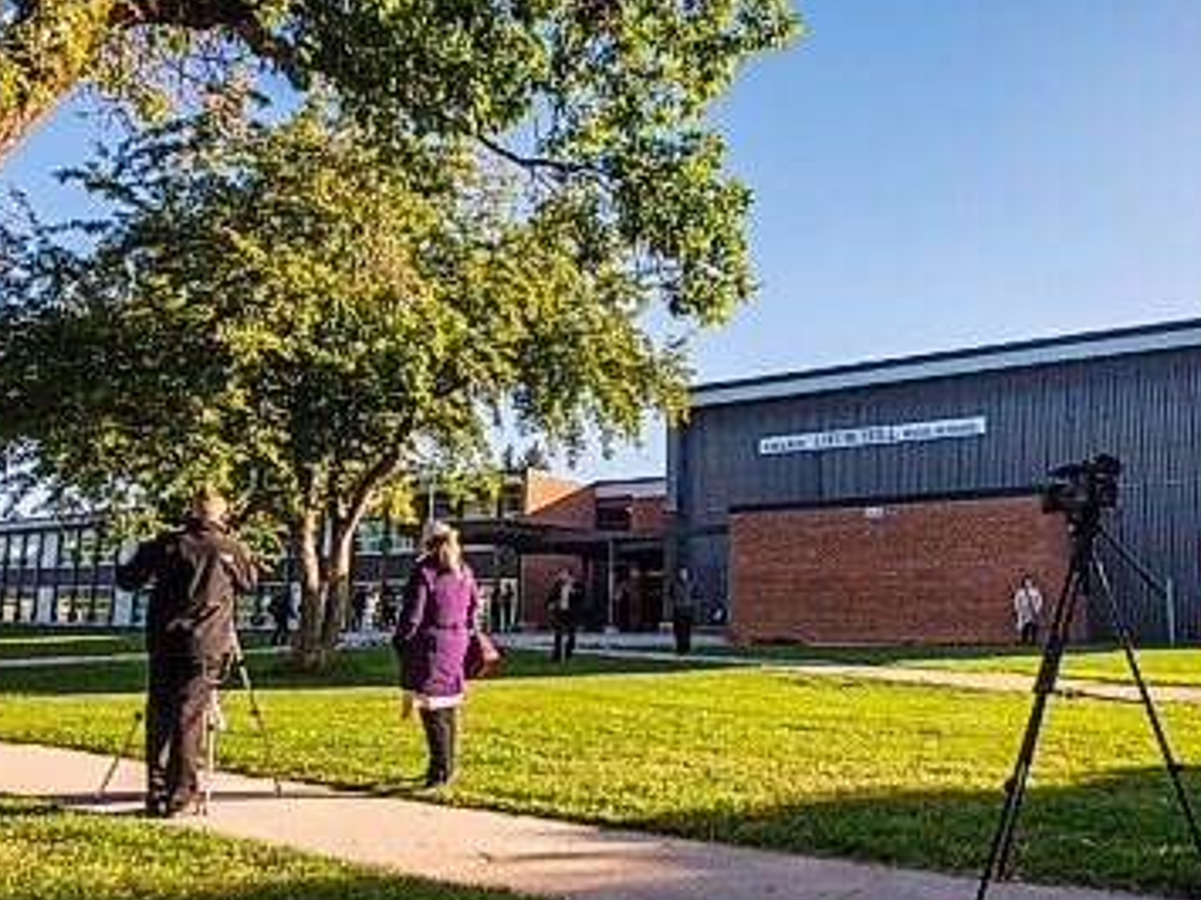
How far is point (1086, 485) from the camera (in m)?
4.695
